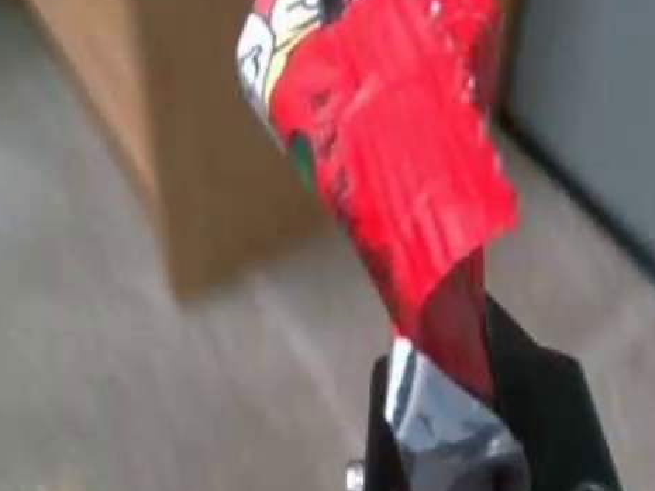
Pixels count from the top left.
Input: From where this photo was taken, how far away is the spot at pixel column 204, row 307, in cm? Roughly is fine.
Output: 51
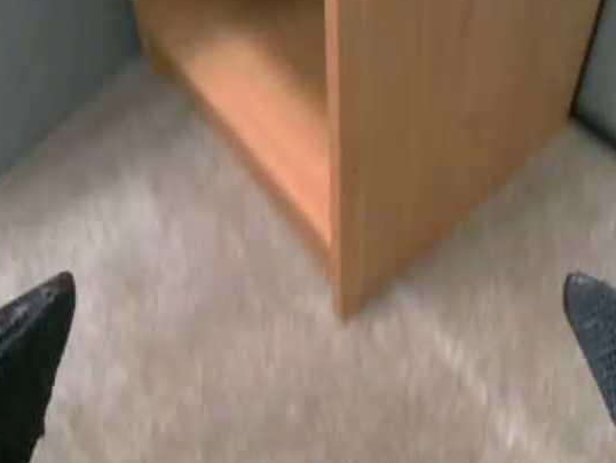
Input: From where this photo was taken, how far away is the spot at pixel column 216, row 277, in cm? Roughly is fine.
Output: 53
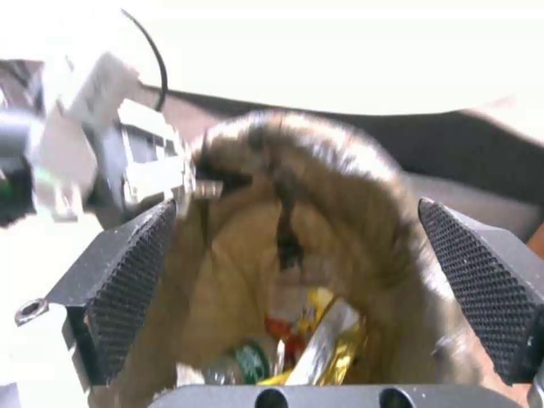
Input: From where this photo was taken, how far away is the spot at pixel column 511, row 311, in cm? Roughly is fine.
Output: 7
